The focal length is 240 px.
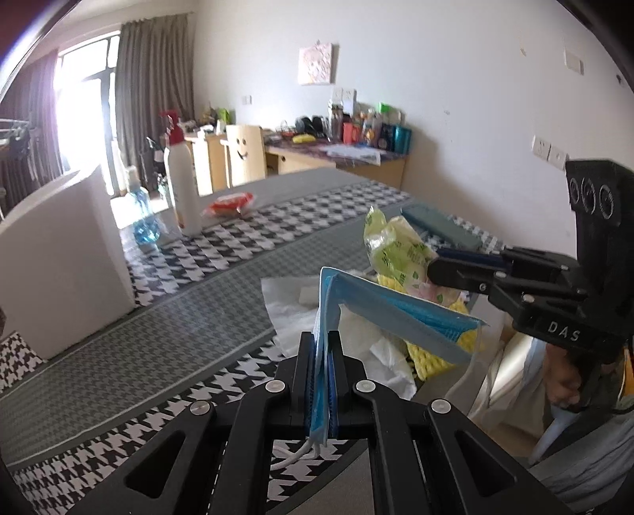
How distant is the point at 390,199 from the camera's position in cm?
52.6

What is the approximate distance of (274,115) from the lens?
165.1 cm

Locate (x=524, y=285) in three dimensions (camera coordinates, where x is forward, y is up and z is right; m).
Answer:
(0.100, -0.005, 0.114)

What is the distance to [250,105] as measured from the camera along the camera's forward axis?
5.840 ft

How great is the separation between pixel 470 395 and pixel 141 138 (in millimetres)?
3894

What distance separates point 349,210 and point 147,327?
0.382 meters

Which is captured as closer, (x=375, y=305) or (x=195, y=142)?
(x=375, y=305)

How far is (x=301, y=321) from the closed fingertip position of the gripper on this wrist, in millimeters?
95

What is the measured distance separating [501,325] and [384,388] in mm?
262

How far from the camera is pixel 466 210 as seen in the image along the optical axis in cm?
102.2

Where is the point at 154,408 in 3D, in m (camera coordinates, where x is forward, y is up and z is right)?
(0.146, -0.110, -0.137)

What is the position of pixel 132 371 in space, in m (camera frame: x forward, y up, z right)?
(0.166, -0.090, -0.175)

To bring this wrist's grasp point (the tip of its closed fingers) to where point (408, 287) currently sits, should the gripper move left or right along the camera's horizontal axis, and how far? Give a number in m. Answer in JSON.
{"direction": "right", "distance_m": 0.061}

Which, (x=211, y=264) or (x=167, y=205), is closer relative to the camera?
(x=211, y=264)

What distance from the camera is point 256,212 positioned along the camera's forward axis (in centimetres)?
42.1

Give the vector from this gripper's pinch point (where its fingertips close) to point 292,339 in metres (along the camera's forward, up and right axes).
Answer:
(0.076, -0.020, -0.023)

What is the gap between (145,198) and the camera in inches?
11.84

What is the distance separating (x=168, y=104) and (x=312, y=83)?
262.7cm

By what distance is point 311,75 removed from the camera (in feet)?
4.017

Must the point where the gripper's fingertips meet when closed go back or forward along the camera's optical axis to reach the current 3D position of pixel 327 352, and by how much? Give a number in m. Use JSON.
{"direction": "back", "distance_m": 0.029}

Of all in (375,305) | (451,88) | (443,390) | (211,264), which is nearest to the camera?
(375,305)

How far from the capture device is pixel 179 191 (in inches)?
11.77

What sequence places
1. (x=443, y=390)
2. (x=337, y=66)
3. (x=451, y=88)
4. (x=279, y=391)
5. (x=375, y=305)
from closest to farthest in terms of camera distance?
1. (x=279, y=391)
2. (x=375, y=305)
3. (x=443, y=390)
4. (x=451, y=88)
5. (x=337, y=66)

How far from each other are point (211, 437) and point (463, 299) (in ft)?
1.015

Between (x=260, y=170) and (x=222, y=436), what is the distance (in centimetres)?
119.3

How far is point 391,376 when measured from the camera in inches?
7.32

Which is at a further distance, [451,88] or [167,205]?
[167,205]
